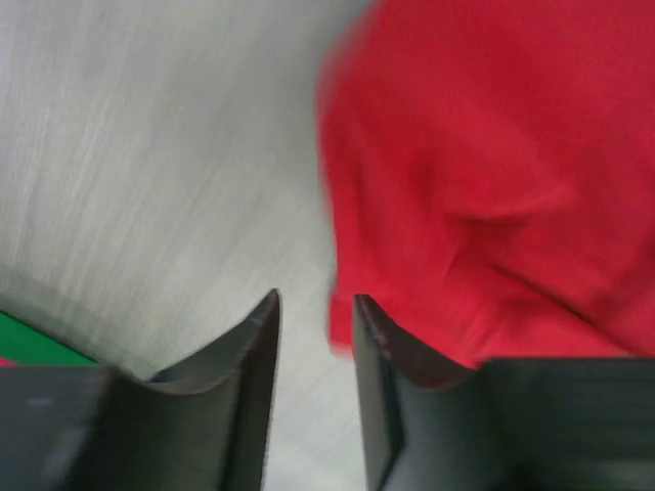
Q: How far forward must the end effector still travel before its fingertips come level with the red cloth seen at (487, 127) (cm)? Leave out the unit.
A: 9.2
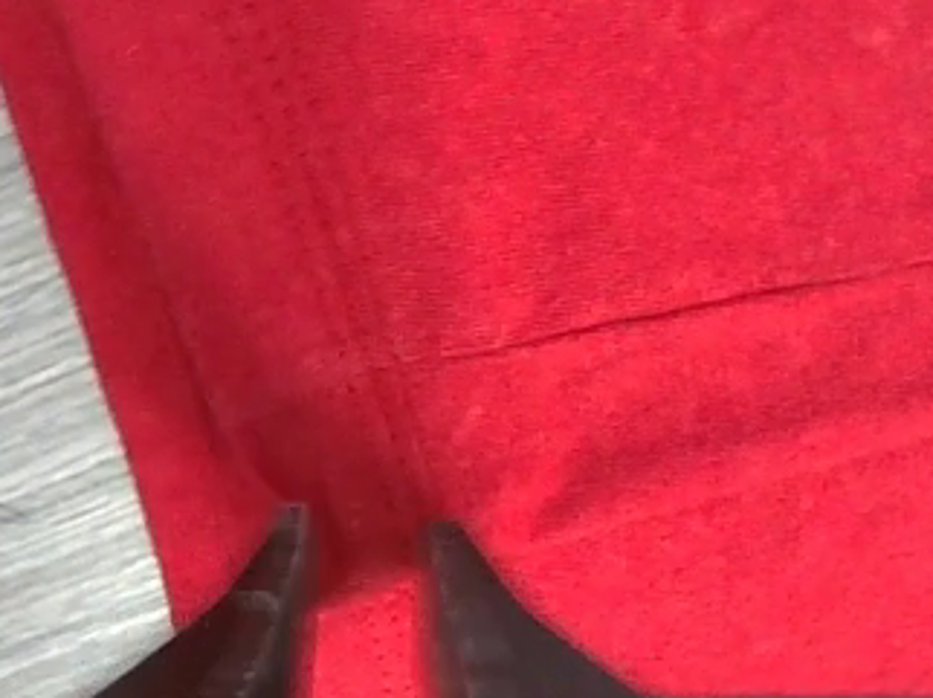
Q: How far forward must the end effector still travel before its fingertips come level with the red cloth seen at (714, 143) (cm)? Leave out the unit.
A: 3.4
